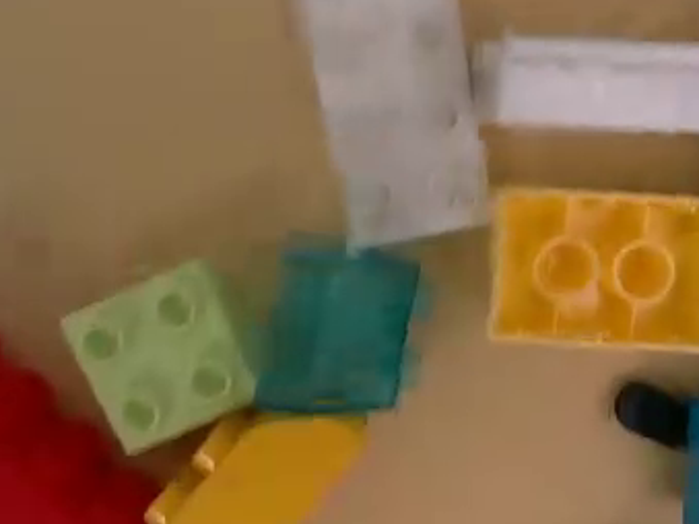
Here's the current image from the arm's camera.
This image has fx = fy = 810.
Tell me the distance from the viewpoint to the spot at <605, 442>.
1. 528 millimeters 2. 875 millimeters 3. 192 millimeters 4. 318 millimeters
3
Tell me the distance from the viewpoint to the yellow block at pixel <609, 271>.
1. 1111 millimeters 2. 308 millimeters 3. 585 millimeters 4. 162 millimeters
4
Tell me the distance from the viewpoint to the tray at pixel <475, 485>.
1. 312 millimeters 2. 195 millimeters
2
